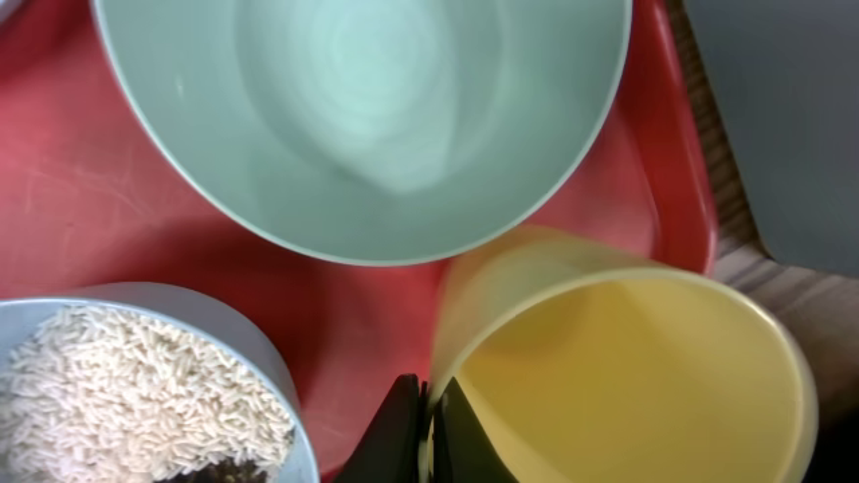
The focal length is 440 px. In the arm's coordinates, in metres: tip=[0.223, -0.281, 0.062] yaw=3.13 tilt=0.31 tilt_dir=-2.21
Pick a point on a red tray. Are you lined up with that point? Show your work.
Red tray: pixel (105, 220)
Going straight down, the gripper lands at: (394, 296)
Offset right in the image ≈ -0.092 m
Offset up in the image ≈ 0.031 m
Image right, in the arm's axes = (cos(yaw), sin(yaw)) = (cos(3.13), sin(3.13)) = (-1.000, 0.012)
Image up, in the arm's axes = (-sin(yaw), cos(yaw)) = (-0.012, -1.000)
Move = offset right × image right + offset up × image up = -0.092 × (-1.000, 0.012) + 0.031 × (-0.012, -1.000) = (0.092, -0.032) m
Goal = tip + move = (0.223, -0.281) + (0.092, -0.032) = (0.315, -0.313) m
Length of the move = √(0.092² + (-0.032)²) = 0.097 m
Lined up (within 0.02 m)? 0.097 ≥ 0.02, so no
